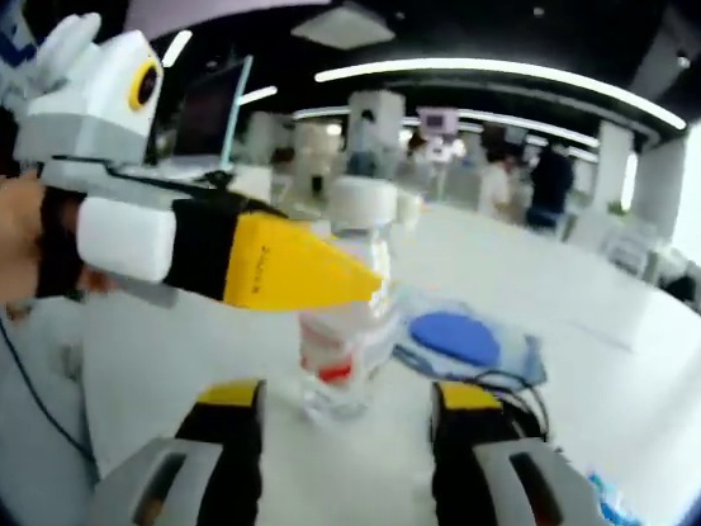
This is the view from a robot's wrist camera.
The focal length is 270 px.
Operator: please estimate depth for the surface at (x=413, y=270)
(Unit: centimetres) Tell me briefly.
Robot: Looks like 45.6 cm.
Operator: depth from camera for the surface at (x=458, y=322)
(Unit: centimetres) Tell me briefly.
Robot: The surface at (x=458, y=322) sits about 30.1 cm away.
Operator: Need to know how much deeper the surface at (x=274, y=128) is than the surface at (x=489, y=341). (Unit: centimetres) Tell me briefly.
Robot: I'd say 408.1 cm.
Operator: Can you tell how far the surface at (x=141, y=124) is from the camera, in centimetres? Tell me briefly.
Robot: It's 9.7 cm away.
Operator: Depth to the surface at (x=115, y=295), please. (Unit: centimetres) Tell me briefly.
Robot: Approximately 28.9 cm.
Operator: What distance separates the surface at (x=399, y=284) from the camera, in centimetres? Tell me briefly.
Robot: It's 40.8 cm away.
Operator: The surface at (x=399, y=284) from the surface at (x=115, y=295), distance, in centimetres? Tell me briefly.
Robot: Estimated: 44.4 cm.
